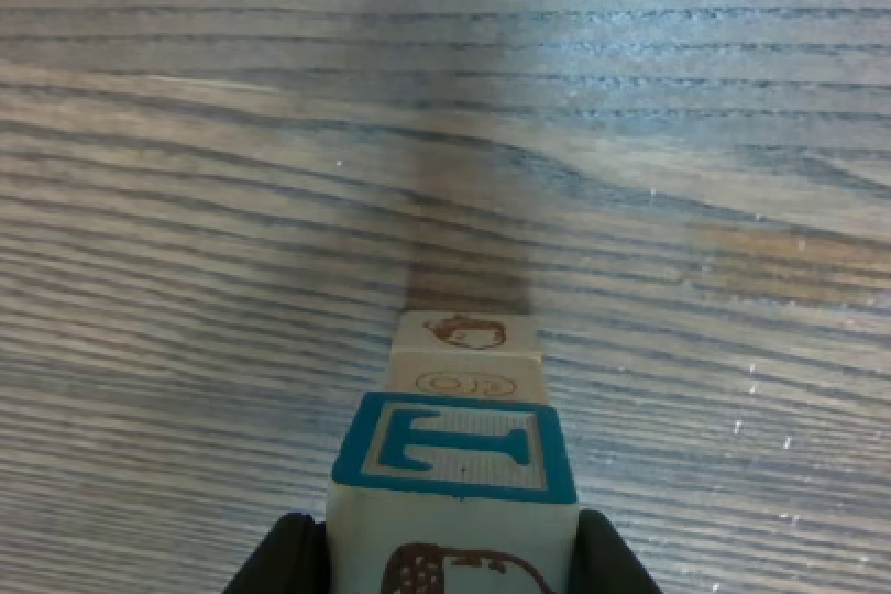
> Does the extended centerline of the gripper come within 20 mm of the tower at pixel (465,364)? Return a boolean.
true
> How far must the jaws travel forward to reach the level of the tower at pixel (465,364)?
Approximately 0.050 m.
